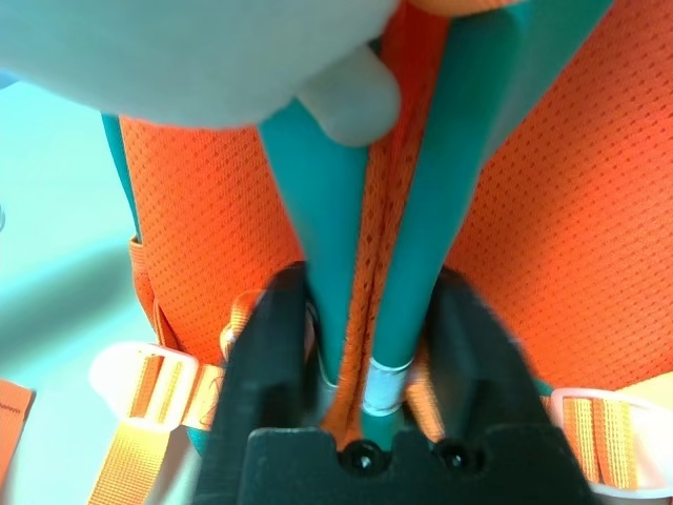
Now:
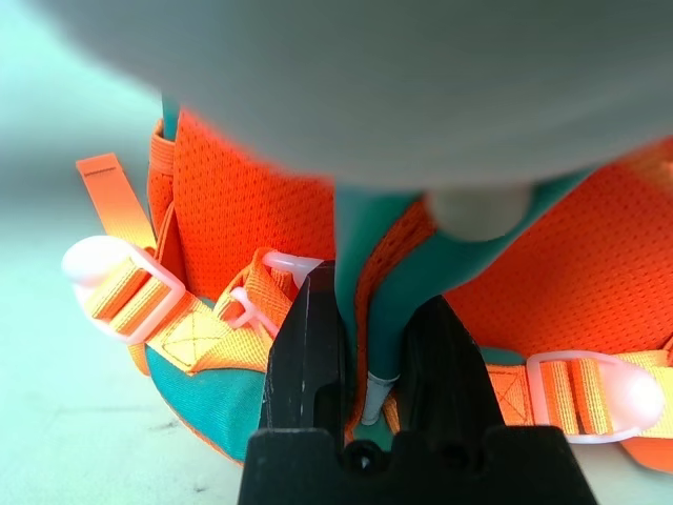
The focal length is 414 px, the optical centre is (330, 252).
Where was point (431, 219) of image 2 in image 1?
moved
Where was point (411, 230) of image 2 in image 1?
moved
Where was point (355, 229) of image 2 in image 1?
moved
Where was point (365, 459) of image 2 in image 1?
on the gripper
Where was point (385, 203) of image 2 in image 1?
moved
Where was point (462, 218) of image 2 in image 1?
moved
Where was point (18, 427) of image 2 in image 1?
out of view
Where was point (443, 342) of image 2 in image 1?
on the gripper
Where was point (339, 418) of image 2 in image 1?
on the gripper
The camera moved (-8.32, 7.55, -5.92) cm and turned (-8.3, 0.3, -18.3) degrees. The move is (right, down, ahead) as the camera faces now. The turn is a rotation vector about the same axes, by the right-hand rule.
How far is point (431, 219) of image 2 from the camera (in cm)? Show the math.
Same point in image 1: it moved, so can't triangulate
Depth by eye ~ 7.4 cm
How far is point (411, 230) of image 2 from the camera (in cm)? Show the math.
Same point in image 1: it moved, so can't triangulate
Depth by eye ~ 7.6 cm
